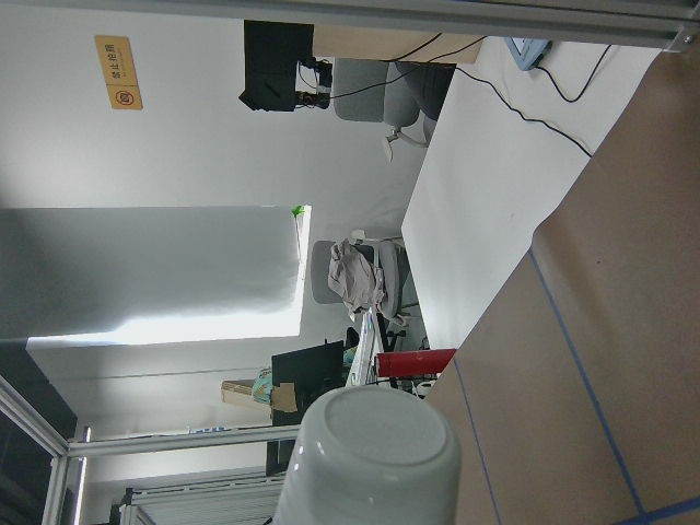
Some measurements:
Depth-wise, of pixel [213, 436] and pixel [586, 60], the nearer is pixel [586, 60].
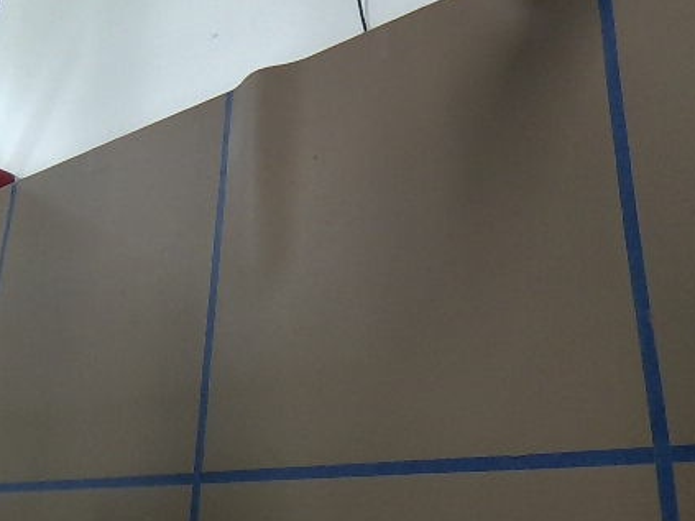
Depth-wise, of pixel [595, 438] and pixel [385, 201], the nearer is pixel [595, 438].
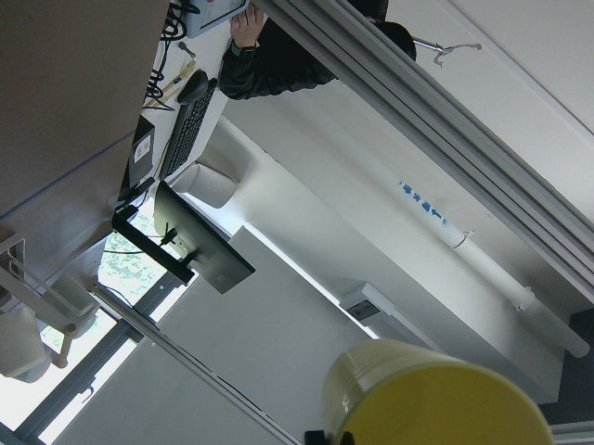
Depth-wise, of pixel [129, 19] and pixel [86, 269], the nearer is pixel [129, 19].
